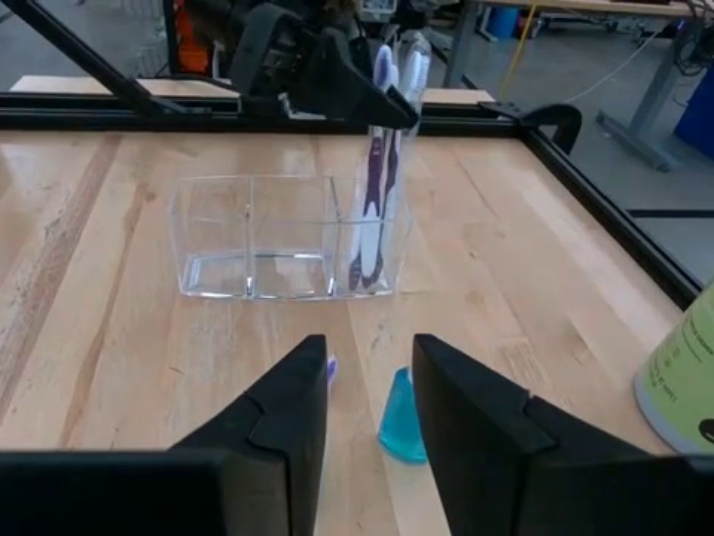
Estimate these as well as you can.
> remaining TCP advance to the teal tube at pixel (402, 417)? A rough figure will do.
The teal tube at pixel (402, 417): 0.15 meters.
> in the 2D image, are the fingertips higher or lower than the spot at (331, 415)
The fingertips are higher in the 2D image.
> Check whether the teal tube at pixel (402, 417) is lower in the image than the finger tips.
Yes.
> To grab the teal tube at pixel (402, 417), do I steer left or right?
Right, as far as I can tell.
